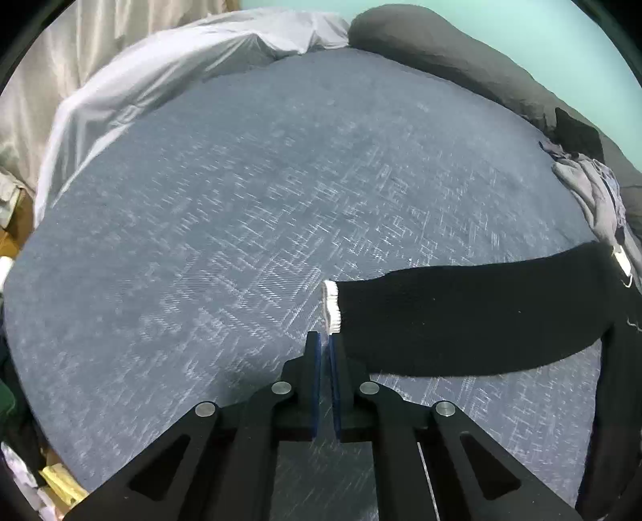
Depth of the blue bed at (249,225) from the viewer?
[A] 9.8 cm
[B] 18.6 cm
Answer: B
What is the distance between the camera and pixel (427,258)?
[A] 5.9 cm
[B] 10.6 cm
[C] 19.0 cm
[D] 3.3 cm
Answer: C
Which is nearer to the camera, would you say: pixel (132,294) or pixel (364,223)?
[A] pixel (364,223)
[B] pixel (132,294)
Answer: B
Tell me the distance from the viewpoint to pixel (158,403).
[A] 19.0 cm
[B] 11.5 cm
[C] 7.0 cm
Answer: B
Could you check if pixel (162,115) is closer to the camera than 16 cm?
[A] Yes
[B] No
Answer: B
